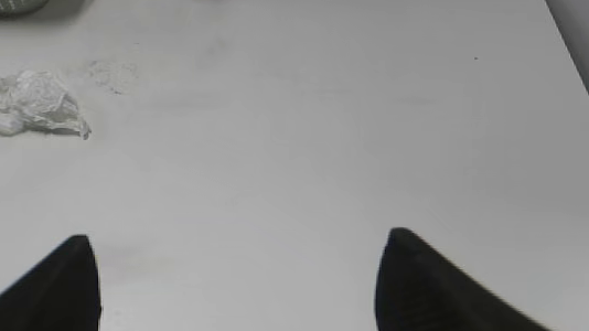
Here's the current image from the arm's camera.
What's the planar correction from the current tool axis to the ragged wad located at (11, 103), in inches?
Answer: It's 6.8 in to the left and 2.3 in down.
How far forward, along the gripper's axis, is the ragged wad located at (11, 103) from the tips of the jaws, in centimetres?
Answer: It's 31.0 cm.
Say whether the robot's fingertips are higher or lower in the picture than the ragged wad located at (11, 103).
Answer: The robot's fingertips are lower in the picture.
